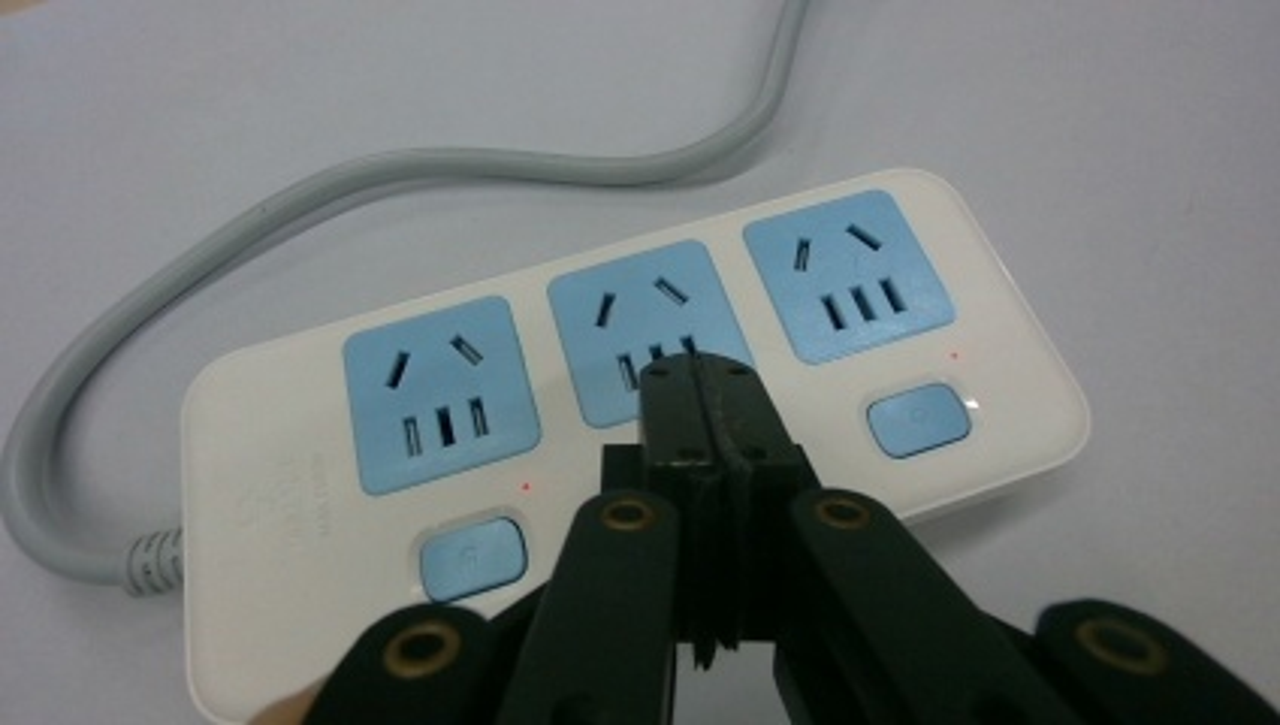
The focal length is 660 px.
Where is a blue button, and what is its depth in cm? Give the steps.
Position in the image: (472, 554)
Opposite edges: (419, 573), (524, 543)
Span in pixels = sqrt((524 - 419)**2 + (573 - 543)**2) = 109 px
Real span ~ 1.9 cm
Depth = focal length * real span / span in pixels = 660 * 1.9 / 109 = 11.5 cm
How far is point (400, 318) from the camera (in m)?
0.133
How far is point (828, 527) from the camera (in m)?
0.068
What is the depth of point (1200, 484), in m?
0.145
